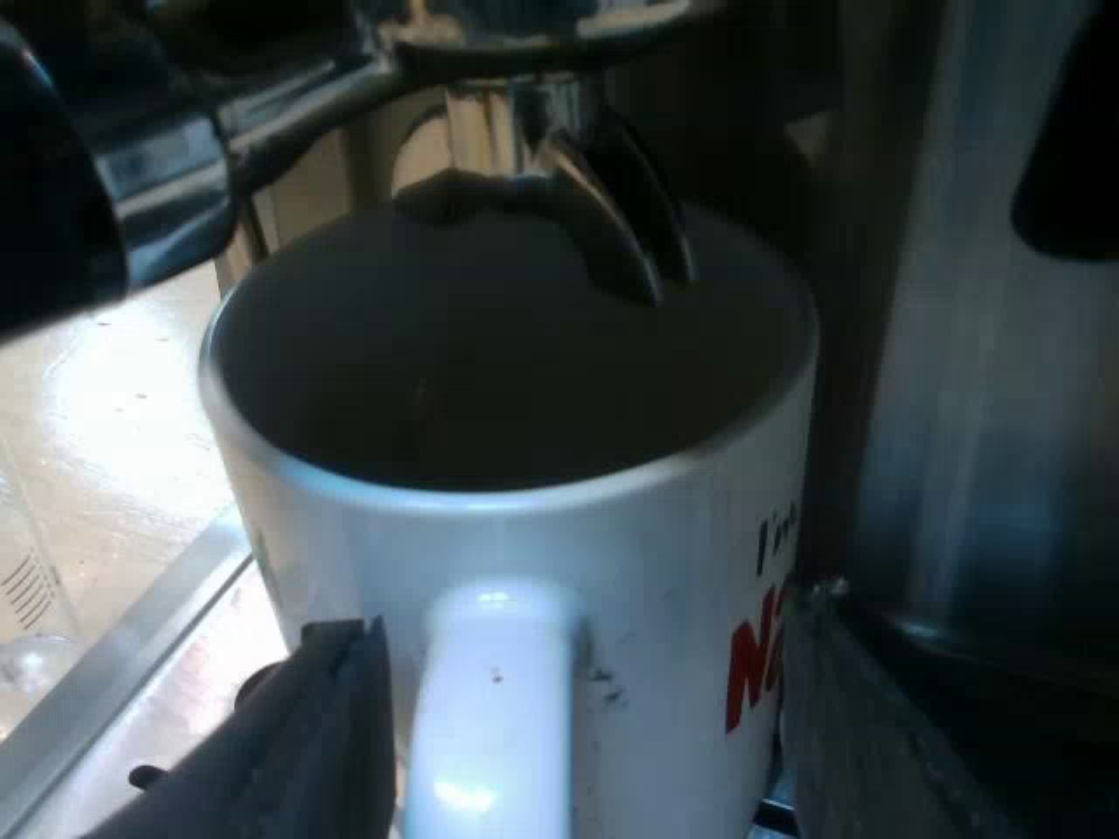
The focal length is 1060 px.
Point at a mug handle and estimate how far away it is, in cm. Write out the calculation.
Location: (497, 698)
Edges: (416, 708), (572, 714)
Apparent size = √((572 - 416)² + (714 - 708)²) = 156 px
Real size ≈ 1.6 cm
Depth = focal length · real size / apparent size = 1060 · 1.6 / 156 = 10.9 cm
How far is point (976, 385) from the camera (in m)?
0.176
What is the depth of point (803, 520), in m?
0.208
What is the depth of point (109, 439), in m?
0.378
